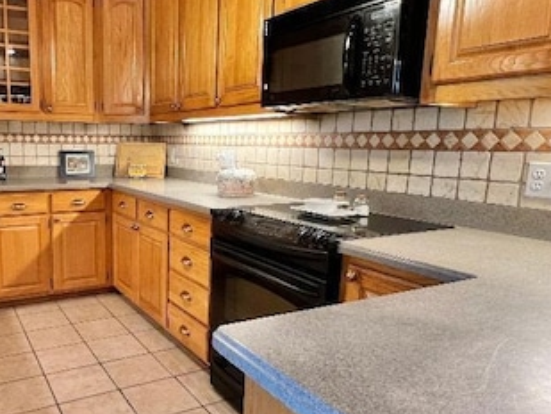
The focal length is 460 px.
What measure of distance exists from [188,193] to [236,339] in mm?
2064

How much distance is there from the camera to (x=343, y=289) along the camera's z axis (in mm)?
1603

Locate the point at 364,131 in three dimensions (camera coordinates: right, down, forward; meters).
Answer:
(0.36, -0.34, 2.24)

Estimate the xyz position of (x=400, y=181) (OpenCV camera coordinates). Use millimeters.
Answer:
(475, -102, 2089)

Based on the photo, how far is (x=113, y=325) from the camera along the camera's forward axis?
2.80 m

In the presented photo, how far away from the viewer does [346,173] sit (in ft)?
7.60

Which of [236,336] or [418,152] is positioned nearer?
[236,336]

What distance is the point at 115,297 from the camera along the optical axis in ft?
10.9

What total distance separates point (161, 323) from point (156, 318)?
3.4 inches

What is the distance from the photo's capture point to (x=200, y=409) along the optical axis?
2.02 metres

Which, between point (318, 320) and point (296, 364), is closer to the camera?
point (296, 364)

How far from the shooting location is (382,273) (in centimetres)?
147

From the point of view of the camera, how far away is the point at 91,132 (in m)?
3.61

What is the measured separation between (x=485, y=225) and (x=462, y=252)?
41cm

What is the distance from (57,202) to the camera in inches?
119

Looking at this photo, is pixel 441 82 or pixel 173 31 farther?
pixel 173 31

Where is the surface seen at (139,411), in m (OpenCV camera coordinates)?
(-0.61, 0.91, 1.94)

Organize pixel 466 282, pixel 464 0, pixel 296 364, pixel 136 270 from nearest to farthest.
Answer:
1. pixel 296 364
2. pixel 466 282
3. pixel 464 0
4. pixel 136 270

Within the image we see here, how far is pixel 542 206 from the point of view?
169 cm

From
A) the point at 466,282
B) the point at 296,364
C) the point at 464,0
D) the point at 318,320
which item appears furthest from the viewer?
the point at 464,0

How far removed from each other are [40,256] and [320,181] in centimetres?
199

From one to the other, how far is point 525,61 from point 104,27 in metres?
2.87

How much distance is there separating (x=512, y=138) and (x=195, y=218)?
4.38 feet
